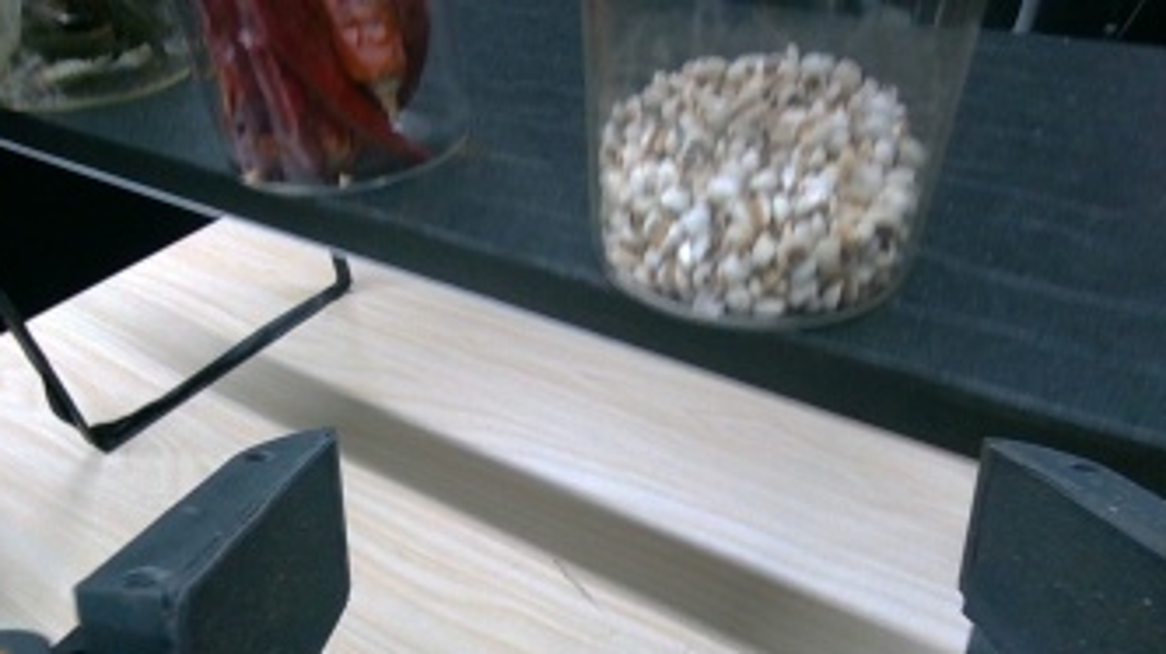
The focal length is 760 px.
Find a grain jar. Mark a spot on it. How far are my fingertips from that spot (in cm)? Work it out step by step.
Where the fingertips would meet: pixel (643, 463), depth ≈ 11.2 cm
Grain jar: pixel (761, 176), depth ≈ 12.1 cm
Ahead = object depth - fingertip depth = 12.1 - 11.2 = 0.9 cm
Right of the fingertips ≈ 1.9 cm
Down from the fingertips ≈ -4.5 cm
Straight-line distance = √(ahead² + right² + down²) = √(0.9² + 1.9² + (-4.5)²) = 5.0 cm
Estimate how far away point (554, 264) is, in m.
0.155
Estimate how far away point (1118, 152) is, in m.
0.184
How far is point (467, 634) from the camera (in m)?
0.339
